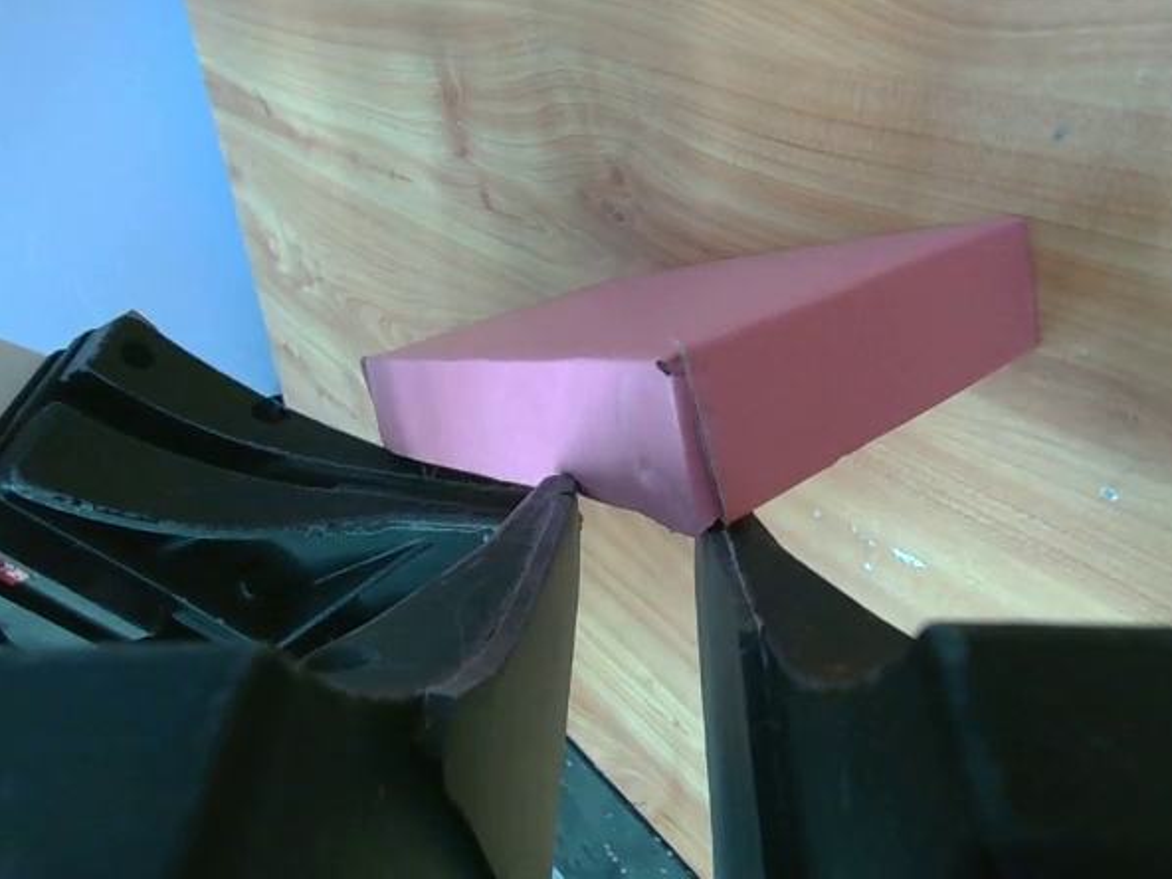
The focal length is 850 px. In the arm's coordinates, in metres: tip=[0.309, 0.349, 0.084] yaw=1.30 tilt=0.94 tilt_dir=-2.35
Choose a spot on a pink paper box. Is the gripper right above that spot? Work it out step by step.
Pink paper box: at (685, 385)
Going straight down, the gripper lands at: (865, 382)
Gap right in the image ~ 0.026 m, ignoring height (the point only appears left of the landing spot because of the viewpoint)
Gap up in the image ~ 0.034 m
Image right, in the arm's axes = (cos(yaw), sin(yaw)) = (cos(1.30), sin(1.30)) = (0.267, 0.964)
Image up, in the arm's axes = (-sin(yaw), cos(yaw)) = (-0.964, 0.267)
Move = gap right * image right + gap up * image up = 0.026 * (0.267, 0.964) + 0.034 * (-0.964, 0.267) = (-0.026, 0.034) m
Target = tip + move = (0.309, 0.349) + (-0.026, 0.034) = (0.283, 0.383) m
Distance to move = sqrt((-0.026)**2 + 0.034**2) = 0.043 m
Lined up (within 0.02 m)? 0.043 >= 0.02, so no
